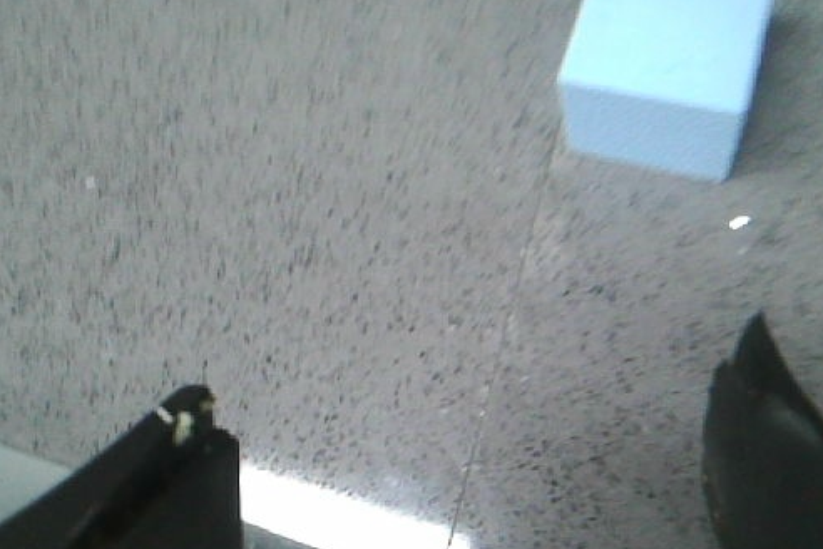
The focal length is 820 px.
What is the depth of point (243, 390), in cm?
31.9
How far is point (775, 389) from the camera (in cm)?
10.5
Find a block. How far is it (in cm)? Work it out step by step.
Position in the image: (663, 56)
Opposite edges: (575, 28), (757, 71)
Span in the image = √((757 − 575)² + (71 − 28)²) = 187 px
Actual span ≈ 6.1 cm
Distance = focal length × actual span ÷ span in the image = 820 × 6.1 ÷ 187 = 26.7 cm
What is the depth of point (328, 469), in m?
0.303
